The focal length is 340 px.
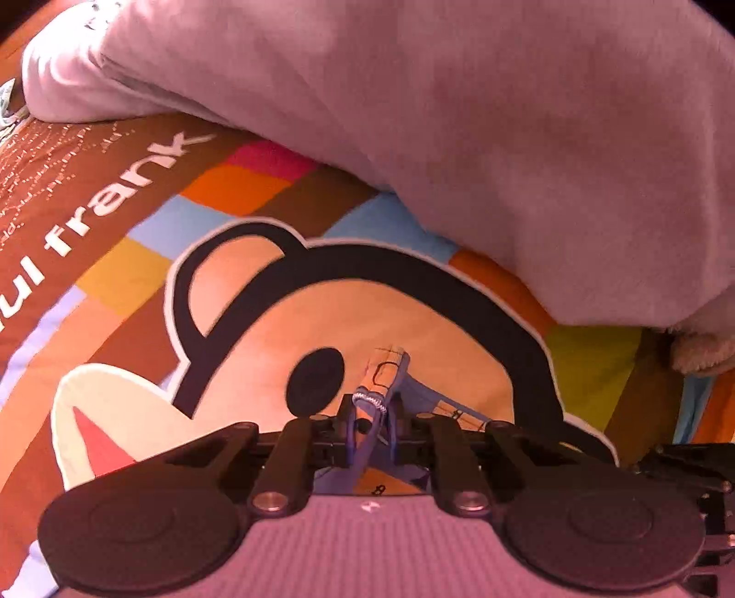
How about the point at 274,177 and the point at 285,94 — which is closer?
the point at 285,94

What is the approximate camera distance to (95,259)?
0.230 meters

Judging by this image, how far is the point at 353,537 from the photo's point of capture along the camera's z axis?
5.2 centimetres

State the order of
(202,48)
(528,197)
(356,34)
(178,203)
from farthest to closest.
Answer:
(178,203) → (202,48) → (528,197) → (356,34)

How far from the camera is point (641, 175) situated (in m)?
0.095

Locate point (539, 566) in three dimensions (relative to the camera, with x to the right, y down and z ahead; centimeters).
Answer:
(2.8, 4.1, 4.1)

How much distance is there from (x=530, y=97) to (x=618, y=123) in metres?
0.037

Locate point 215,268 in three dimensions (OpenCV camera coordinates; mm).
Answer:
(-113, -36, 228)

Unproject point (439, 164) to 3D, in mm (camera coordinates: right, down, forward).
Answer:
(37, -83, 168)

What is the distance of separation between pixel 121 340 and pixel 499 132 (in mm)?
268

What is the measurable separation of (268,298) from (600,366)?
0.771ft

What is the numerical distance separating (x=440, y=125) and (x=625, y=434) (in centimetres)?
22.6

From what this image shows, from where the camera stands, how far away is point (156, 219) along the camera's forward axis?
250 millimetres

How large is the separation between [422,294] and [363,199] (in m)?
0.094

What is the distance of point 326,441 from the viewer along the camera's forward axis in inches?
3.69

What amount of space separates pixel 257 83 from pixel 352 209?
0.123m

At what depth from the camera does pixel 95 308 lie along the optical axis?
0.208 metres

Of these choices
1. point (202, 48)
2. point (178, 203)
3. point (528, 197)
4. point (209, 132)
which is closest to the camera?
point (528, 197)

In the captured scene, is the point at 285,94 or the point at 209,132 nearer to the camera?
the point at 285,94

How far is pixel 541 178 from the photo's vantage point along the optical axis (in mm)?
135

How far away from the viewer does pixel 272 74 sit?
0.167m

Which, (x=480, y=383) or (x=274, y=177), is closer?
(x=480, y=383)

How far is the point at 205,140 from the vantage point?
0.983ft
